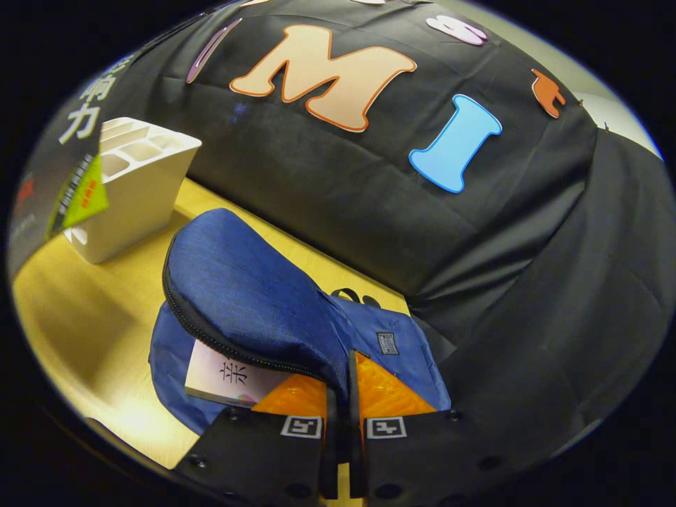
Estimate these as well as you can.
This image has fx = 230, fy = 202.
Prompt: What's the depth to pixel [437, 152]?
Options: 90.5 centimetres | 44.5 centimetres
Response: 44.5 centimetres

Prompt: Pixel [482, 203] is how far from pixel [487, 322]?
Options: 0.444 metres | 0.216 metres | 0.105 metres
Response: 0.444 metres

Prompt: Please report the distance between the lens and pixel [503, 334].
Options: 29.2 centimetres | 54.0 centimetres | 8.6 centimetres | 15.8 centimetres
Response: 54.0 centimetres

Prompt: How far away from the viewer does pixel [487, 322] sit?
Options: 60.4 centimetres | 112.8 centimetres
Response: 60.4 centimetres

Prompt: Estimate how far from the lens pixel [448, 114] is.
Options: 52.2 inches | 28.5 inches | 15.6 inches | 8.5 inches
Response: 15.6 inches

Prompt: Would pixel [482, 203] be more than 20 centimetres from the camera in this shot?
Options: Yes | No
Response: Yes

